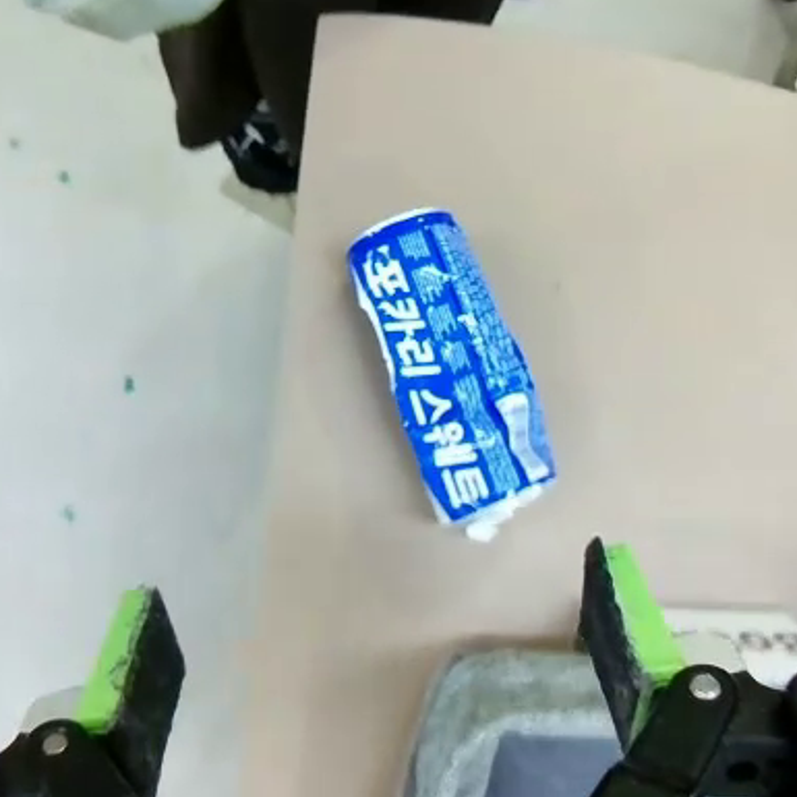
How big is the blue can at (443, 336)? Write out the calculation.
Physical size ≈ 13.0 cm
Opposite edges: (400, 217), (509, 514)
Size in the image = √((509 - 400)² + (514 - 217)²) = 316 px
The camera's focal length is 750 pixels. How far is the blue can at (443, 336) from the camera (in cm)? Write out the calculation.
Distance = focal length · physical size / size in the image = 750 · 13.0 / 316 = 30.9 cm
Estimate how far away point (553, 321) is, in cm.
35.0
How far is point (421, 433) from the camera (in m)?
0.30
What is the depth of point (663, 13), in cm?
135.7
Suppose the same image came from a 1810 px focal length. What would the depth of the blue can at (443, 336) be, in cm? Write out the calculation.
Distance = focal length · physical size / size in the image = 1810 · 13.0 / 316 = 74.5 cm
